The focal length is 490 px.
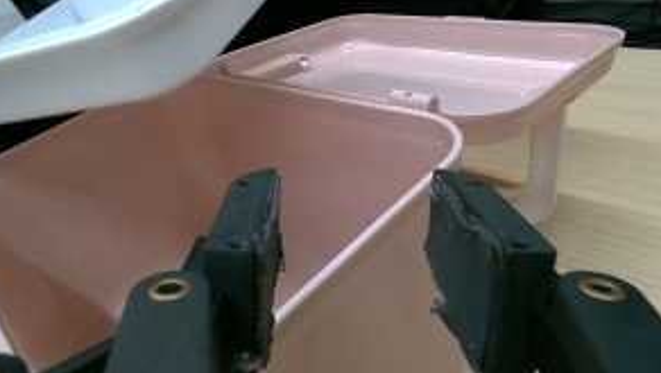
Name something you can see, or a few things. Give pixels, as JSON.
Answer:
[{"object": "raised tray", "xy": [114, 10]}]

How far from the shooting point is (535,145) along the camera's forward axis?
0.257 metres

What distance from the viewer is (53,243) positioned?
281 mm

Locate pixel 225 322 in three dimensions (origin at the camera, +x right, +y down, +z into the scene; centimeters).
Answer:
(-1.6, 2.0, 7.4)

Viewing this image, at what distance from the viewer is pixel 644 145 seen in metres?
0.351

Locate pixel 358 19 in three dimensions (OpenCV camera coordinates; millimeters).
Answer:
(23, -139, 406)

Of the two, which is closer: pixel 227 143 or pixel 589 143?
pixel 227 143

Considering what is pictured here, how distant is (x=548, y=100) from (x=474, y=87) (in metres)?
0.081

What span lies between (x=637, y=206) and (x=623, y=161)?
1.93 inches

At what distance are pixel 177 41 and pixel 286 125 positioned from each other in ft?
0.310

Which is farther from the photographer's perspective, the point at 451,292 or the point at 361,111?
the point at 361,111

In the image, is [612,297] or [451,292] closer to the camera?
[612,297]

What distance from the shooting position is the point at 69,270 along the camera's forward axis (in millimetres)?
291

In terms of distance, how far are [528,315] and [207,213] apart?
0.299m

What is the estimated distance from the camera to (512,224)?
0.260 ft

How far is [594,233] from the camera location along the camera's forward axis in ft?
0.966

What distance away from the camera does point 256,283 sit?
0.073 metres

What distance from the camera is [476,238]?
8.0cm
